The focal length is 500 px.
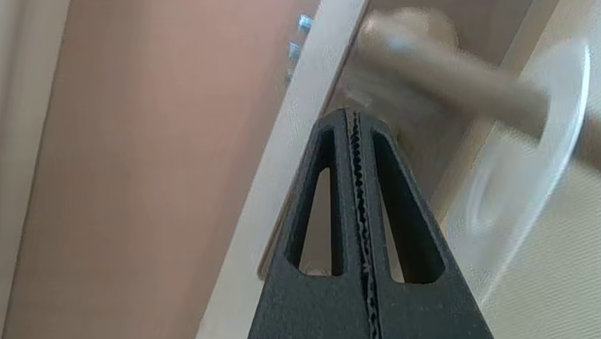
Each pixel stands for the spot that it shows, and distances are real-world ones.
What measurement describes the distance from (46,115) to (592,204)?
1.697 feet

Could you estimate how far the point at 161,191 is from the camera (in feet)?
1.403

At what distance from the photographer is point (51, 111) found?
52.9 cm

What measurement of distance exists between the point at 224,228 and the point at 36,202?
0.306m

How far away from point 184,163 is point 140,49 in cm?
10.8

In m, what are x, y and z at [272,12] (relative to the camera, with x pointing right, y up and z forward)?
(-0.019, 0.104, 0.328)

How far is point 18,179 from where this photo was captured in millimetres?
539

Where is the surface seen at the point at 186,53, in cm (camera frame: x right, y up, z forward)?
(-8.9, 9.1, 38.6)

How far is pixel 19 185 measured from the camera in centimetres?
54.5

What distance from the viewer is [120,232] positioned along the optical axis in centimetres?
47.1

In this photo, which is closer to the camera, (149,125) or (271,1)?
(271,1)

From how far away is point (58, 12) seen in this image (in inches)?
18.92

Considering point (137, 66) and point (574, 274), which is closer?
point (574, 274)

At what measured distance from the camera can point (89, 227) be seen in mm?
506

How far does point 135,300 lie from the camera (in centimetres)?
46.9

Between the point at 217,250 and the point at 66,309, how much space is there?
26.7 centimetres

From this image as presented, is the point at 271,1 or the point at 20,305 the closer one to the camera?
the point at 271,1
